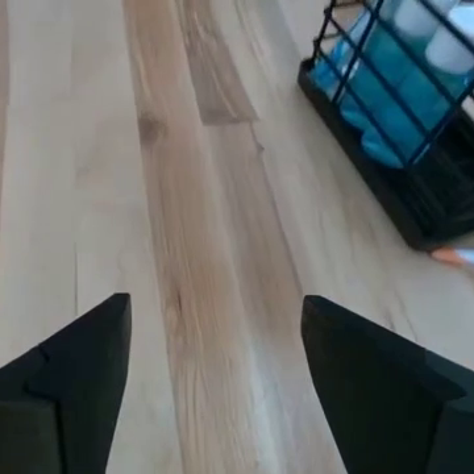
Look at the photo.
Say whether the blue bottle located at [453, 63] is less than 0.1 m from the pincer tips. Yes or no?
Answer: No
